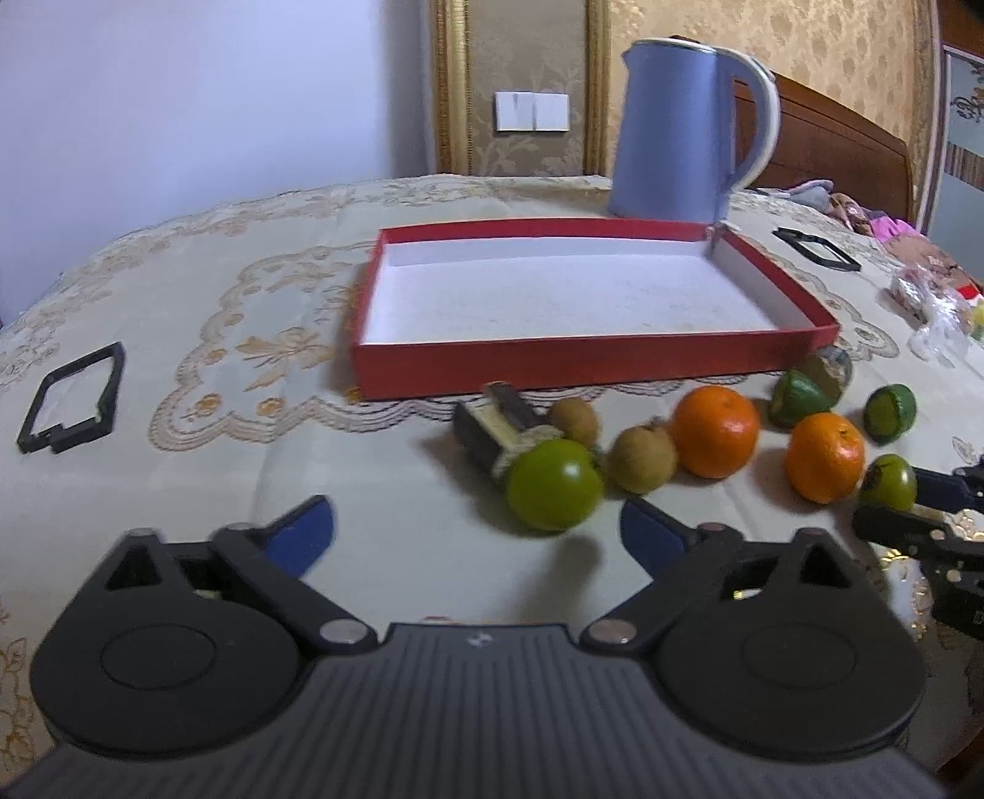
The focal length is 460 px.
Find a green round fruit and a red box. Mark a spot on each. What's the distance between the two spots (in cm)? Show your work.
Green round fruit: pixel (553, 484), depth ≈ 15.9 cm
Red box: pixel (591, 362), depth ≈ 23.2 cm
Difference in the image plane ≈ 5.7 cm
Depth difference = 23.2 - 15.9 = 7.3 cm
Distance = √(difference in the image plane² + depth difference²) = √(5.7² + 7.3²) = 9.3 cm
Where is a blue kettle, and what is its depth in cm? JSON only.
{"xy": [682, 132], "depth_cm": 40.6}
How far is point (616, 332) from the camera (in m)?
0.29
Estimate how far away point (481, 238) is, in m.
0.37
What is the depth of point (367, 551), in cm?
16.5
